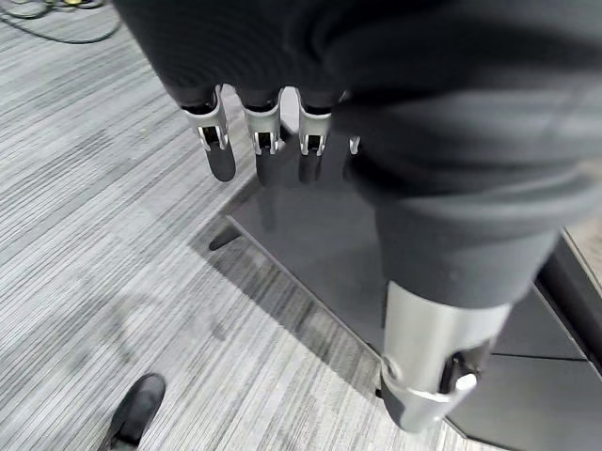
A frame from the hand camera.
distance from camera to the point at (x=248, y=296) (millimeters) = 724
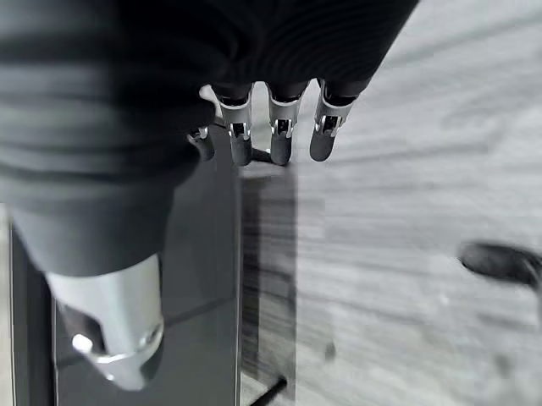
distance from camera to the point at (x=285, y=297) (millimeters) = 800
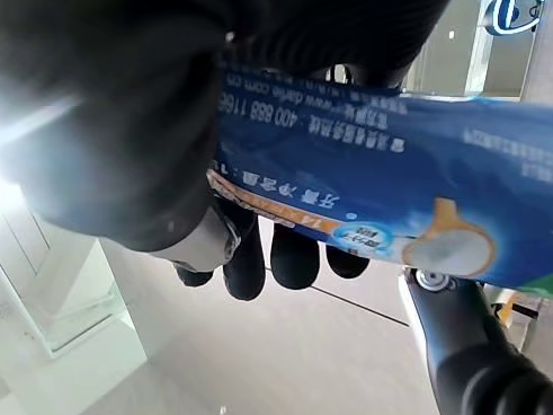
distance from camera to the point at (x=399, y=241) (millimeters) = 103
